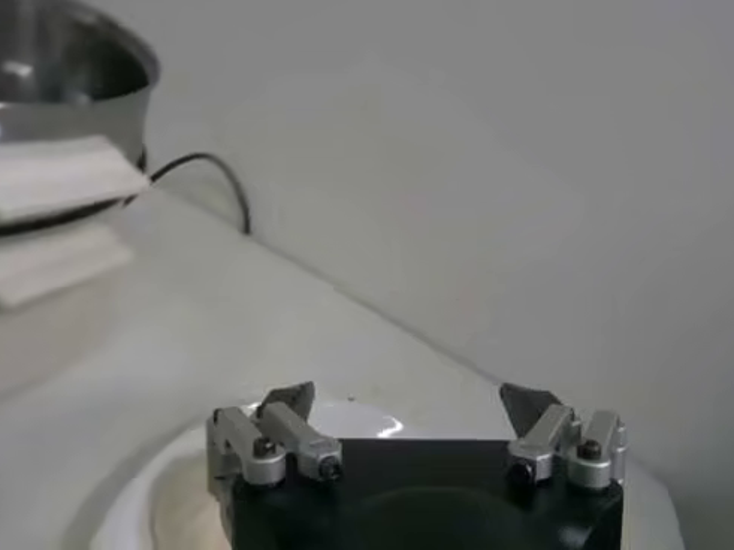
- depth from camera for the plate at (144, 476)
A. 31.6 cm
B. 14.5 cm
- A
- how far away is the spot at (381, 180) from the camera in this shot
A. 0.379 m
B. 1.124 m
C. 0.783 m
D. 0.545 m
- D
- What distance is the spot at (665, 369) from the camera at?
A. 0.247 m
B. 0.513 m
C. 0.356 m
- B
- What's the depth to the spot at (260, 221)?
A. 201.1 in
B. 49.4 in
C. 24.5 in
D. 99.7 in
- C
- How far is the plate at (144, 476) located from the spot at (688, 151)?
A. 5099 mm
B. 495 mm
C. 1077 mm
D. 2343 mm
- B
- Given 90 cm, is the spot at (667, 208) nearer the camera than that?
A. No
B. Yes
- B
